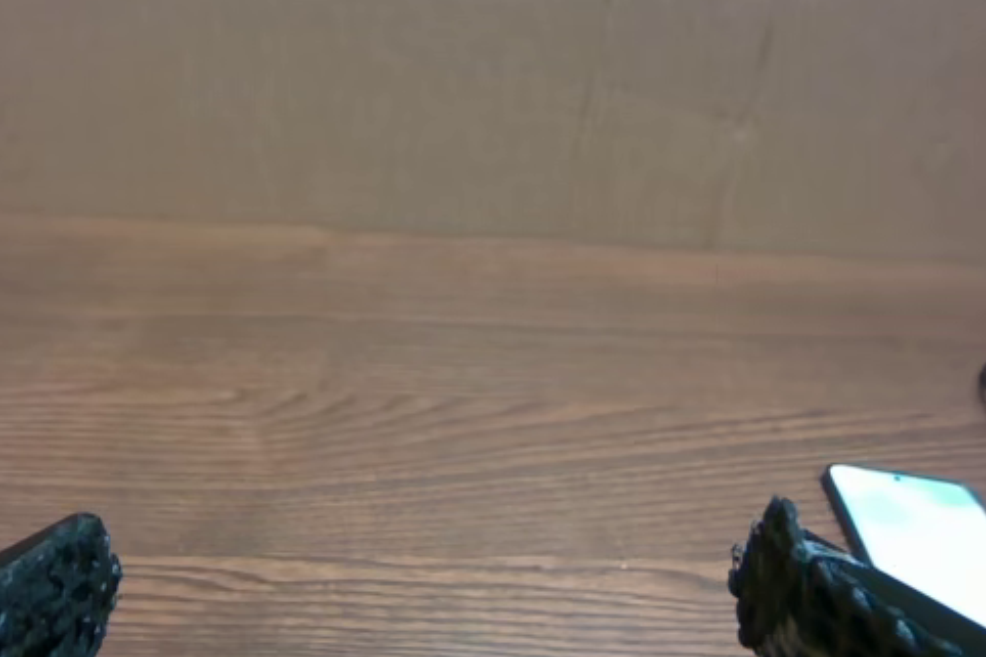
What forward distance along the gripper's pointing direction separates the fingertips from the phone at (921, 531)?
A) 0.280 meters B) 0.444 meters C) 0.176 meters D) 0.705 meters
C

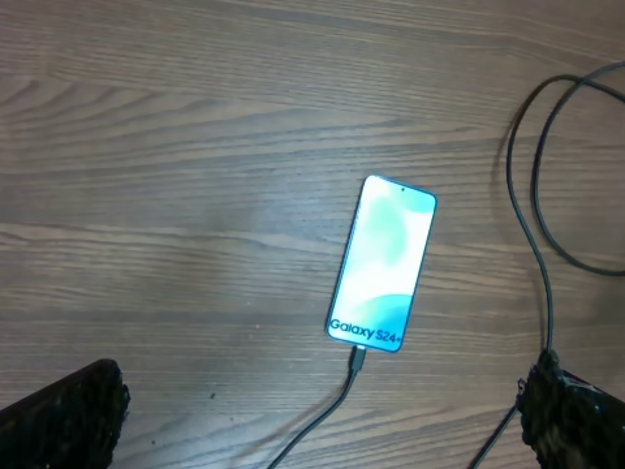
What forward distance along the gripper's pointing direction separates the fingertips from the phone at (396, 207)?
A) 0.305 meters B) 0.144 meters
A

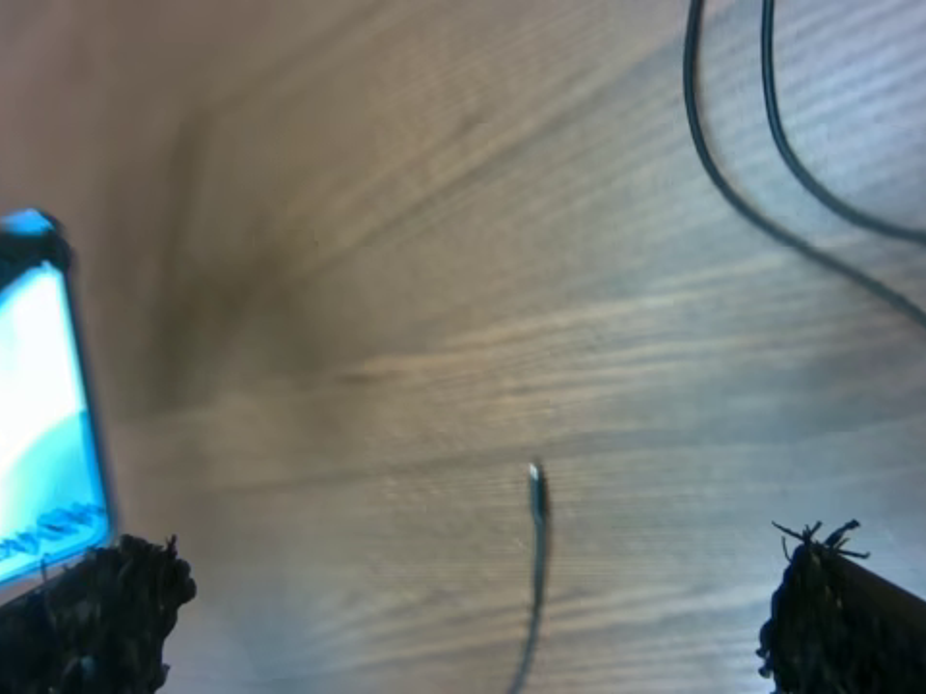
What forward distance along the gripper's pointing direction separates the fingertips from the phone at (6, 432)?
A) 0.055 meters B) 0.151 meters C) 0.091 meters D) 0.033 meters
B

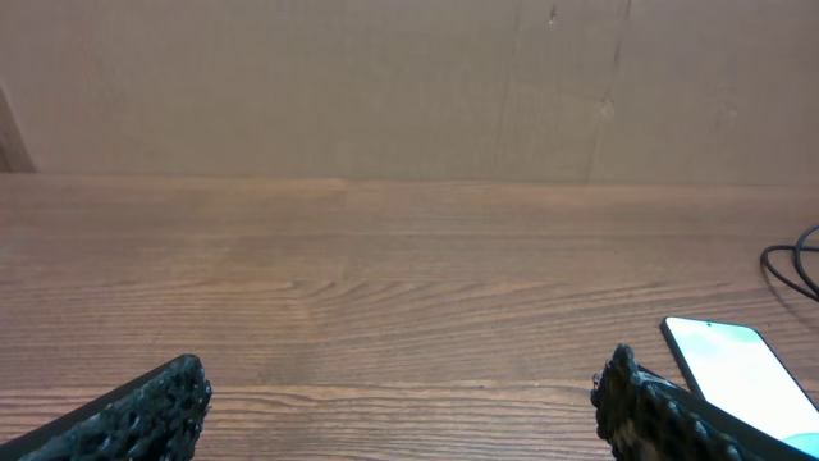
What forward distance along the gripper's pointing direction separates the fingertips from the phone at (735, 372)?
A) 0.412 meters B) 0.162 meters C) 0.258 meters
B

